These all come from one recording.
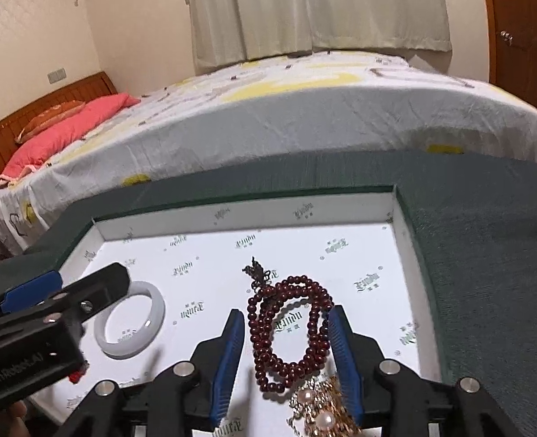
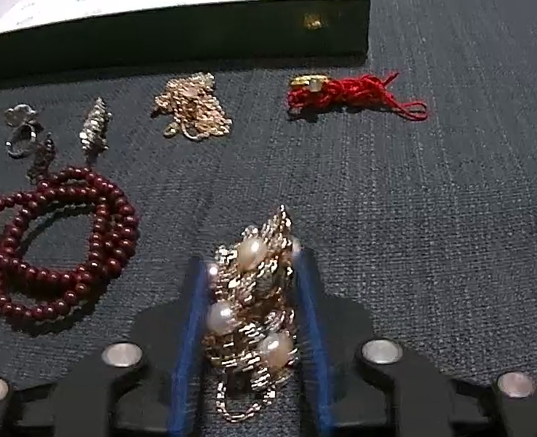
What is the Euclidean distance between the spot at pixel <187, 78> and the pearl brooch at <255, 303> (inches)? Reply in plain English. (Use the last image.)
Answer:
About 5.7 in, straight-line.
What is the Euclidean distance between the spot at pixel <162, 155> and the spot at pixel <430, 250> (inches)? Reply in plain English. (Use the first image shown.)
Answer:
I get 18.4 in.
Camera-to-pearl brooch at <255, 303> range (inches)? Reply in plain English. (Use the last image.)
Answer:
Somewhere near 4.9 in.
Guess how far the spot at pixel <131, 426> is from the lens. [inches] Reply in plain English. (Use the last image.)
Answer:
I'd say 2.6 in.
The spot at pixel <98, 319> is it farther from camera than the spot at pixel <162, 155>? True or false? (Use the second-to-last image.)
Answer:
false
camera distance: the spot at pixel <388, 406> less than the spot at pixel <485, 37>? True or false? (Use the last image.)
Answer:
true
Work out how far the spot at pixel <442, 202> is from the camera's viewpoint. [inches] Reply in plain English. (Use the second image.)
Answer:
I'd say 6.2 in.
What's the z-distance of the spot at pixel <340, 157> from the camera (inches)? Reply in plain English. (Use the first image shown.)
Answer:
It's 14.9 in away.
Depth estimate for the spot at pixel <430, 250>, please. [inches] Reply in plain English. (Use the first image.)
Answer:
It's about 7.1 in away.
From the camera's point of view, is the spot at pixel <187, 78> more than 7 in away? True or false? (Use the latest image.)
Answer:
true
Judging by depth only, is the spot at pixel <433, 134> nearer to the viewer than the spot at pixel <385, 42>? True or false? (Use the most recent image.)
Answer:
true
